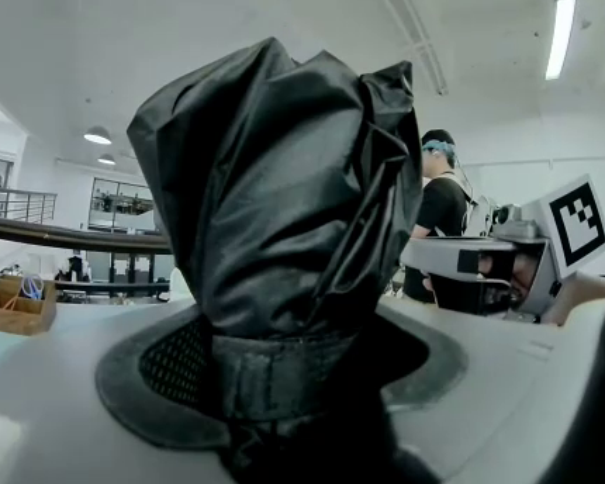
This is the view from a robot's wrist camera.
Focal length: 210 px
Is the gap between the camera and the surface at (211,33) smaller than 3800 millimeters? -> Yes
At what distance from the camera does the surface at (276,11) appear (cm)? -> 155.5 centimeters
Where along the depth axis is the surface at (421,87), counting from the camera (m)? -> 2.685 meters
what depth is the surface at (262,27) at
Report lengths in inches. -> 70.6 inches
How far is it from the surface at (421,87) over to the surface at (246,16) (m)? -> 2.930 meters
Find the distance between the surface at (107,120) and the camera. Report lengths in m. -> 3.356 meters
